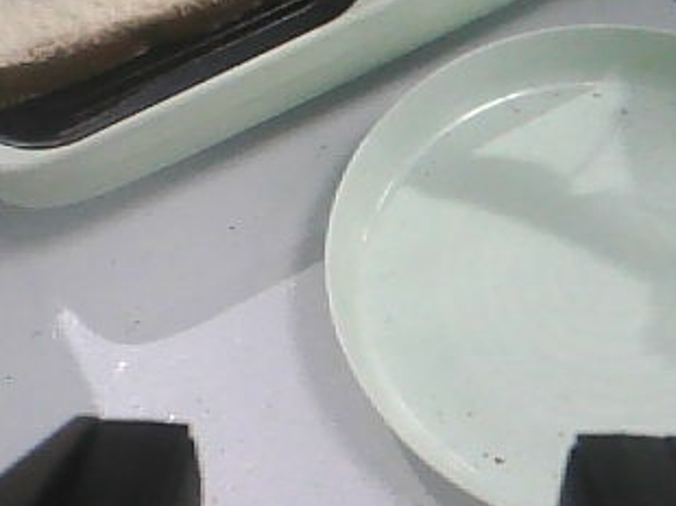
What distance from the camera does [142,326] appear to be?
0.36m

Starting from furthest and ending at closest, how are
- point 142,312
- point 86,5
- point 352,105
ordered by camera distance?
point 352,105 → point 142,312 → point 86,5

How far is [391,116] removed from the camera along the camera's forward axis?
36.8 cm

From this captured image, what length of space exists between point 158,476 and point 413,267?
10.06 inches

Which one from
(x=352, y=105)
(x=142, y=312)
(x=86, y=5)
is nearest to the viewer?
(x=86, y=5)

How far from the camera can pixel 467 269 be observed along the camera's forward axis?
1.163ft

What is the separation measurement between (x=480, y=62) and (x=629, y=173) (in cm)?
6.5

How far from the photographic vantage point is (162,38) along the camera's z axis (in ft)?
1.12

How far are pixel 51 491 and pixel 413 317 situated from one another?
25.4 centimetres

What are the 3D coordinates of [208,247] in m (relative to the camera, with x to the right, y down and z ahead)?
(-0.045, -0.002, 0.373)

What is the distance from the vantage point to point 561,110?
382 millimetres

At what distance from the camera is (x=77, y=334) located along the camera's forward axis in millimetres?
361

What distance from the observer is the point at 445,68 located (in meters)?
0.37

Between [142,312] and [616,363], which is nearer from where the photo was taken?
[616,363]

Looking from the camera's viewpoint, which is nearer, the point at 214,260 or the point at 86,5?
the point at 86,5

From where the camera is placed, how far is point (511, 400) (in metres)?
0.33

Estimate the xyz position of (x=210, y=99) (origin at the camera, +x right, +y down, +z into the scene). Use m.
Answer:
(-0.040, -0.048, 0.340)

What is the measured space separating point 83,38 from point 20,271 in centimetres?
9.1

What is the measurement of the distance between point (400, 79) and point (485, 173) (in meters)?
0.05

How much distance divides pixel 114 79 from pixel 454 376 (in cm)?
14.2

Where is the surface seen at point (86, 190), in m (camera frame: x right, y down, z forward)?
(-0.081, -0.020, 0.348)

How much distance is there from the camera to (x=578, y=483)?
0.348 feet

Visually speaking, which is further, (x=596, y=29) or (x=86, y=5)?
(x=596, y=29)
